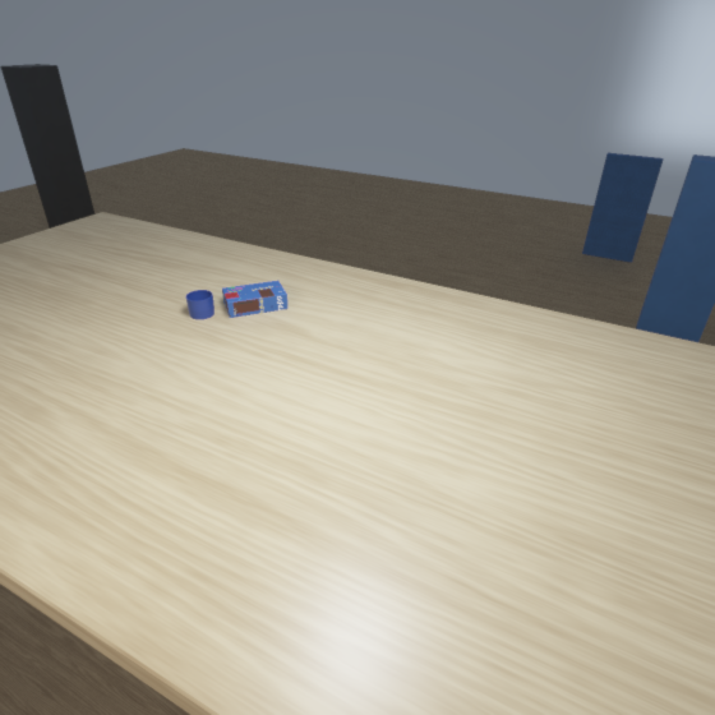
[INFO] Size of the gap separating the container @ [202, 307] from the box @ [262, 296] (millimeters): 18
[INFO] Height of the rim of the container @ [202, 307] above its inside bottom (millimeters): 30
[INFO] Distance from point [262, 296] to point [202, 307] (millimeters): 95
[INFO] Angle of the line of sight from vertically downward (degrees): 58
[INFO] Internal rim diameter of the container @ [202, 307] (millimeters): 39
